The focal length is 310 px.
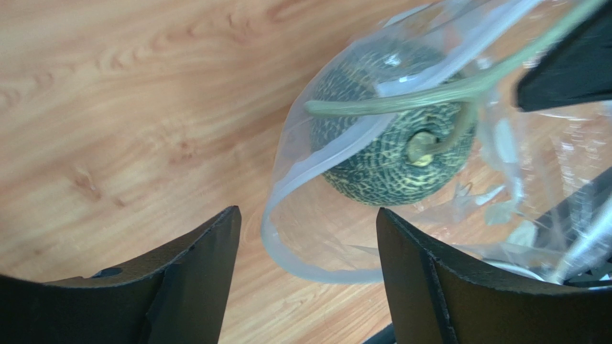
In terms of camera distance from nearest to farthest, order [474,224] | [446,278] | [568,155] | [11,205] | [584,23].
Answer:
[446,278]
[584,23]
[11,205]
[474,224]
[568,155]

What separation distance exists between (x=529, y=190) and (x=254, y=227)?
357mm

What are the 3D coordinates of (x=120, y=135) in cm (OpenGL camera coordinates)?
(-17.5, 3.6, -28.4)

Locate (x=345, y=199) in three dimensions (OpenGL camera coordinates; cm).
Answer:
(3.8, -2.7, -34.0)

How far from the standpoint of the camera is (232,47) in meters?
0.308

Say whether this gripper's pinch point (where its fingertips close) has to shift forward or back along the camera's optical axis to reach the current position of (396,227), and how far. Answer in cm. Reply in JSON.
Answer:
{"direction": "back", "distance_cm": 3.6}

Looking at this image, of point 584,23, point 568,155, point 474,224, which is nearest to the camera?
point 584,23

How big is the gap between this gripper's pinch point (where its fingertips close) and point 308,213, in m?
0.182

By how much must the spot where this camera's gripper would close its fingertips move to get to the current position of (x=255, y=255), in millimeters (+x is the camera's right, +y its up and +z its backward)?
(-55, -63, -168)

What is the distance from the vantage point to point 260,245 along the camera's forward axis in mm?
318

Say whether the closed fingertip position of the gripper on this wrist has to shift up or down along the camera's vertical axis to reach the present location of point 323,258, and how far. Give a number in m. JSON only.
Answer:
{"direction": "down", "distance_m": 0.071}

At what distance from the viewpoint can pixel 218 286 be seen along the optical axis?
0.112 meters

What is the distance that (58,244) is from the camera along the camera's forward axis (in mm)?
273

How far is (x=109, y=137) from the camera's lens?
0.925ft

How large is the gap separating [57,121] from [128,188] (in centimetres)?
8.3

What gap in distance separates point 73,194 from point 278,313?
8.88 inches

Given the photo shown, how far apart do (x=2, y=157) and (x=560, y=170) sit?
621 mm

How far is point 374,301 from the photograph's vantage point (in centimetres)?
35.1

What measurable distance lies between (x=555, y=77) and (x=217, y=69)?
269 millimetres

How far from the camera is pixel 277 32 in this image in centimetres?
31.9

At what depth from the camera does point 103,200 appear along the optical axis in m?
0.282

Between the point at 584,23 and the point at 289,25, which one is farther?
the point at 289,25

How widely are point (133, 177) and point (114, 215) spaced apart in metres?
0.039

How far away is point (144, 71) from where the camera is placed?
0.947ft

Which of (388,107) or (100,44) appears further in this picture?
(100,44)

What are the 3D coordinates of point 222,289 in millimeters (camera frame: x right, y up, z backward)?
(-33, -44, -118)

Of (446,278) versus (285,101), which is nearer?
(446,278)
